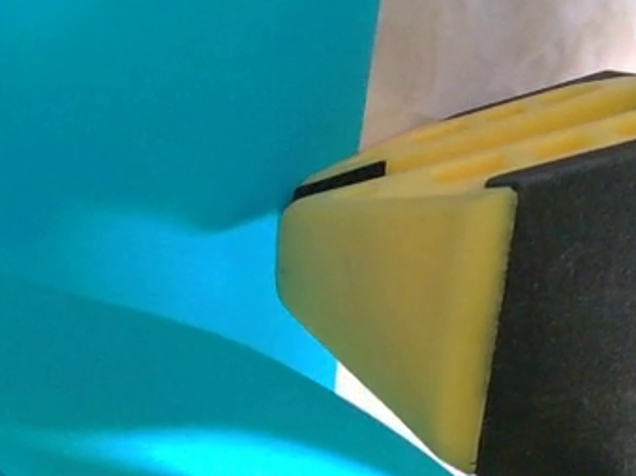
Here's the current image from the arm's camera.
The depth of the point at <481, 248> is 7.8 centimetres.
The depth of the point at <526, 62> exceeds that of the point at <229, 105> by 5.4 centimetres.
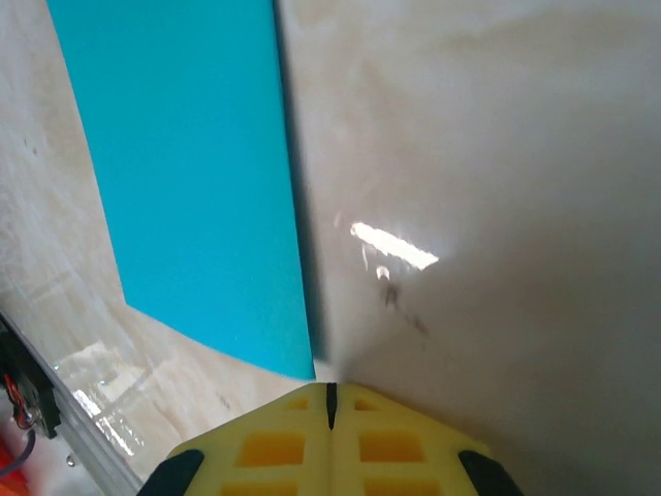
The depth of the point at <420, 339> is 7.6 centimetres.
